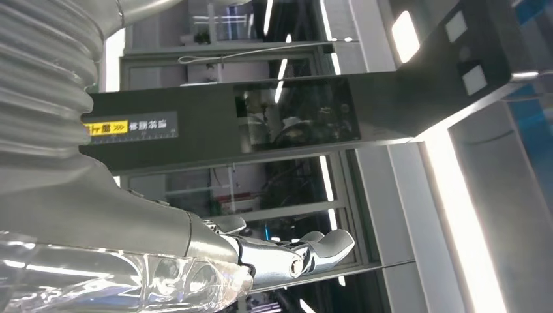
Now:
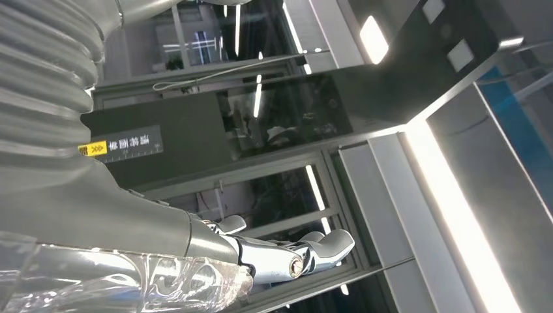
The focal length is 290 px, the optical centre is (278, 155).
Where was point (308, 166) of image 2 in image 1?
[322, 156]
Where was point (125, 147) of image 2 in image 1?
[144, 128]
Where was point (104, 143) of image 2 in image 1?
[125, 122]
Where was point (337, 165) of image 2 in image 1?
[351, 160]
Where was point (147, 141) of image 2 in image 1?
[164, 125]
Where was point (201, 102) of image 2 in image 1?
[217, 93]
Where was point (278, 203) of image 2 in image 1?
[288, 188]
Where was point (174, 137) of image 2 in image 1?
[190, 124]
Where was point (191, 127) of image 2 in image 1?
[206, 116]
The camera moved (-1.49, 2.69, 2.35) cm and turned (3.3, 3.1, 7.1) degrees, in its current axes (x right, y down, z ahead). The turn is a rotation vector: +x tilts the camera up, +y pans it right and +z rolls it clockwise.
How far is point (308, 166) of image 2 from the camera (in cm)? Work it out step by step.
Match in image 1: (322, 156)
Lens distortion: small
Without the rotation = (322, 156) rotated by (-3.3, -3.1, -7.1) degrees = (307, 168)
Disparity in y = 168 - 166 = 2 px, too small to triangulate
Estimated depth: about 345.3 cm
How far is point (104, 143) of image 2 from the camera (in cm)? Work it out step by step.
Match in image 1: (125, 122)
Lens distortion: small
Without the rotation = (125, 122) rotated by (-3.3, -3.1, -7.1) degrees = (103, 159)
Disparity in y = 159 - 143 = 16 px
Pixels from centre = 159 - 155 = 4 px
Depth = (focal length * move down - pixels from centre * move ahead) / disparity = (290 * 2.69 - 4 * 2.35) / 16 = (780.1 - 9.4) / 16 = 770.7 / 16 = 48.2 cm
